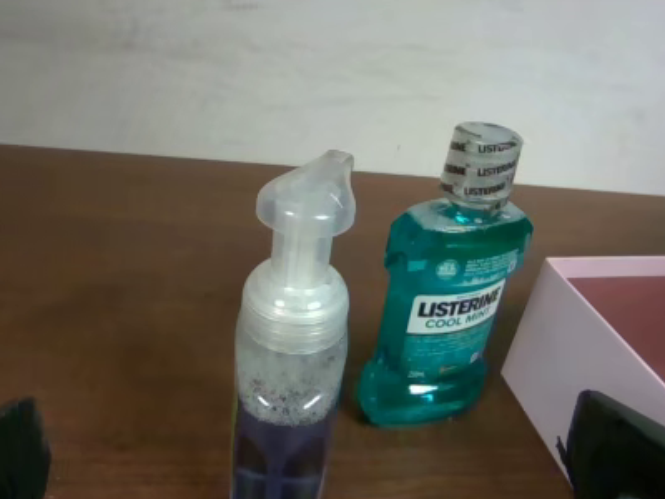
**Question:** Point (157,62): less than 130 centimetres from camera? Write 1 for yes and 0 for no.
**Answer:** 1

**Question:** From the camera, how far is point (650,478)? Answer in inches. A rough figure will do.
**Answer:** Roughly 3 inches from the viewpoint.

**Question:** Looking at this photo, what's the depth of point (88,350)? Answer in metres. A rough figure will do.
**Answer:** 0.34 metres, roughly.

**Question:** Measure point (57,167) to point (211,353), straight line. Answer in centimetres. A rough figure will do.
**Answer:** Around 33 centimetres, point to point.

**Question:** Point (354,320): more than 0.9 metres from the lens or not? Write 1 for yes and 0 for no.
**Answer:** 0

